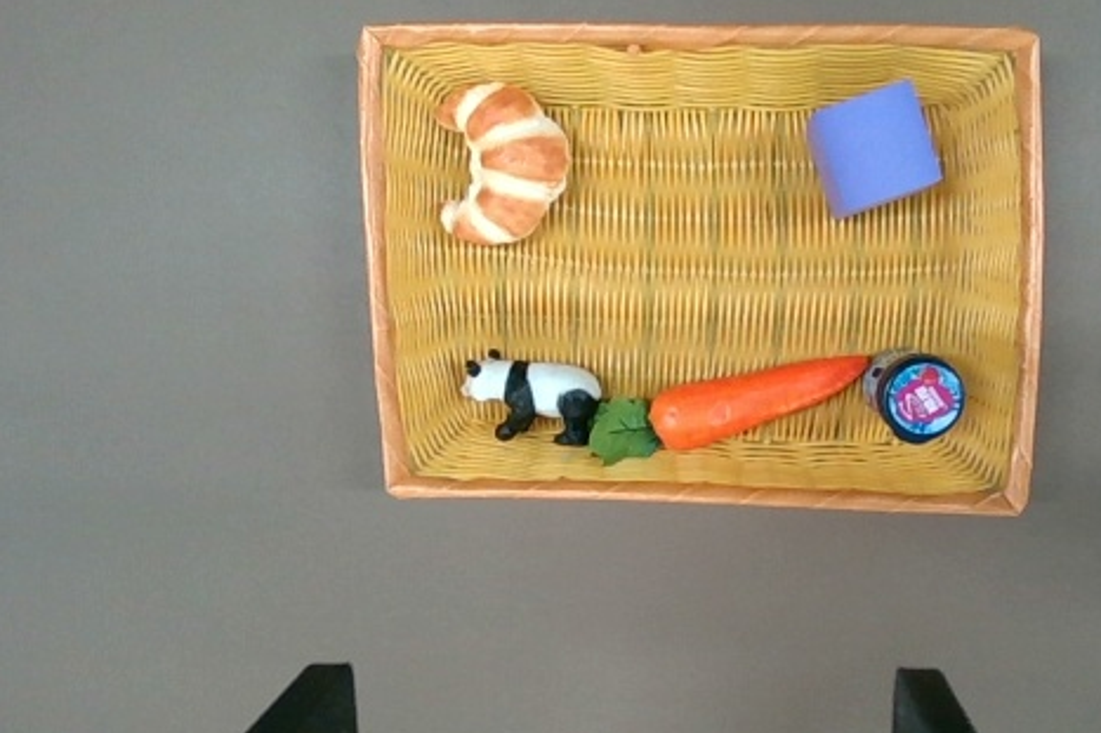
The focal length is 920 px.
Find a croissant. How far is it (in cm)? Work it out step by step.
Pixel: (519, 149)
Edge pixels: (500, 83), (507, 240)
Apparent size = √((507 − 500)² + (240 − 83)²) = 157 px
True size ≈ 9.3 cm
Depth = focal length × true size ÷ apparent size = 920 × 9.3 ÷ 157 = 54.5 cm
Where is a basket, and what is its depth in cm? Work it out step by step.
Pixel: (691, 260)
Edge pixels: (369, 266), (1041, 270)
Apparent size = √((1041 − 369)² + (270 − 266)²) = 672 px
True size ≈ 39.5 cm
Depth = focal length × true size ÷ apparent size = 920 × 39.5 ÷ 672 = 54.1 cm
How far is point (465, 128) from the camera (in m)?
0.55
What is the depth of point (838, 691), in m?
0.62
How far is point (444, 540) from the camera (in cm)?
62.5
